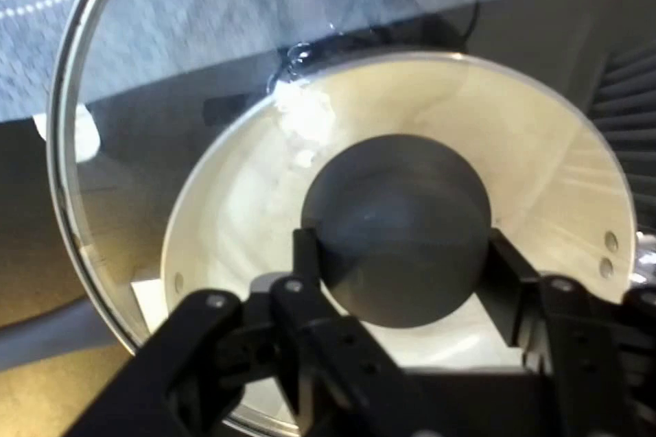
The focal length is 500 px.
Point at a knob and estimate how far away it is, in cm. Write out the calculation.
Position in the image: (396, 217)
Edges: (365, 140), (439, 319)
Span in the image = sqrt((439 - 365)^2 + (319 - 140)^2) = 194 px
True span: about 6.2 cm
Distance = focal length * true span / span in the image = 500 * 6.2 / 194 = 16.0 cm
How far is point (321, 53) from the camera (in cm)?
29.2
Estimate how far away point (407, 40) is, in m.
0.29
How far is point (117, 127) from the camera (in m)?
0.31
